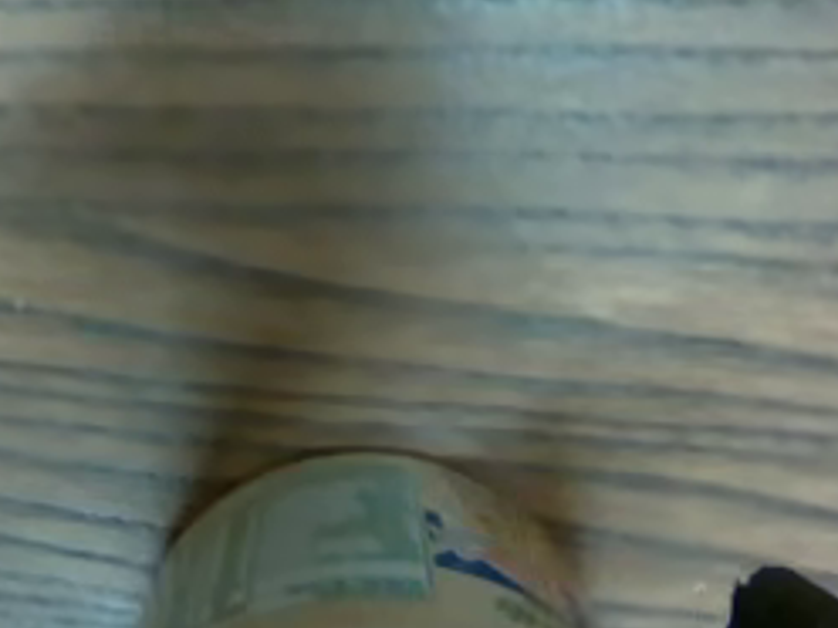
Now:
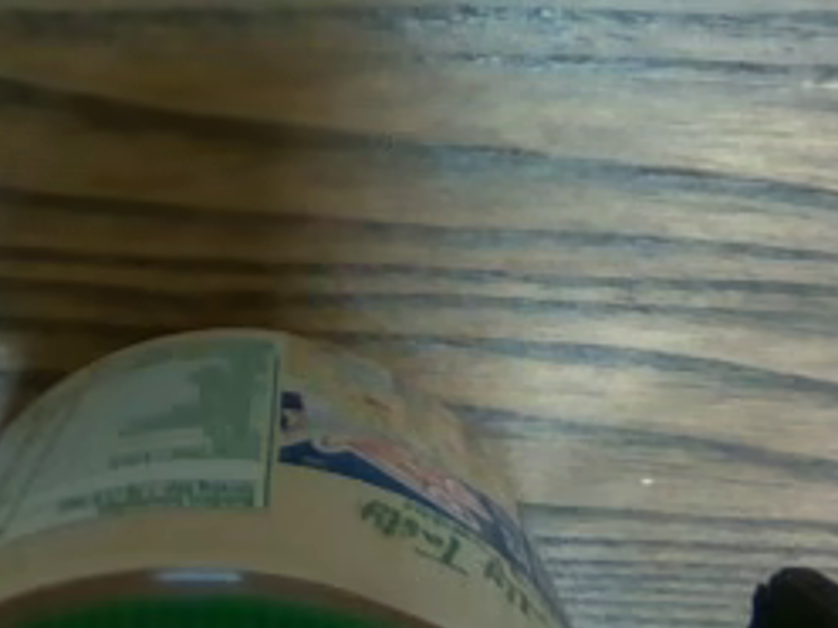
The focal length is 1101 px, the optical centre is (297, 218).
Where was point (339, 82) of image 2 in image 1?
[457, 264]
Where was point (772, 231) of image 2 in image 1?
[796, 390]
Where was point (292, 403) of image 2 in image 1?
[433, 519]
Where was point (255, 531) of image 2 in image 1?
[423, 615]
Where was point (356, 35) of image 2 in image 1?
[472, 228]
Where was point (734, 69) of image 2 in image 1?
[767, 264]
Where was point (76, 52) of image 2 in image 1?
[257, 235]
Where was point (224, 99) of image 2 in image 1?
[370, 274]
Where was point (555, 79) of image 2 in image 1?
[627, 267]
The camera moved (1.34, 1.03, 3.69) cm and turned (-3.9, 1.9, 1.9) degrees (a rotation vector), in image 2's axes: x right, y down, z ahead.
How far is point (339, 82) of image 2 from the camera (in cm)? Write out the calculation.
Match in image 1: (457, 264)
Lens distortion: small
With the camera's turn undone = (457, 264) rotated by (3.9, -1.9, -1.9) degrees = (420, 184)
Parallax in y = 184 − 82 = 102 px
Pixels from centre = 184 − 218 = -34 px
Depth = (focal length × move down − pixels from centre × move ahead) / parallax = (1101 × 1.03 − (-34) × 3.69) / 102 = (1134.03 − (-125.46)) / 102 = 1259.49 / 102 = 12.3 cm
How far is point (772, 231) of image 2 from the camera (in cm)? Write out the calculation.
Match in image 1: (796, 390)
Lens distortion: small
With the camera's turn undone = (796, 390) rotated by (3.9, -1.9, -1.9) degrees = (753, 296)
Parallax in y = 296 − 231 = 65 px
Pixels from centre = 296 − 218 = 78 px
Depth = (focal length × move down − pixels from centre × move ahead) / parallax = (1101 × 1.03 − 78 × 3.69) / 65 = (1134.03 − 287.82) / 65 = 846.21 / 65 = 13.0 cm
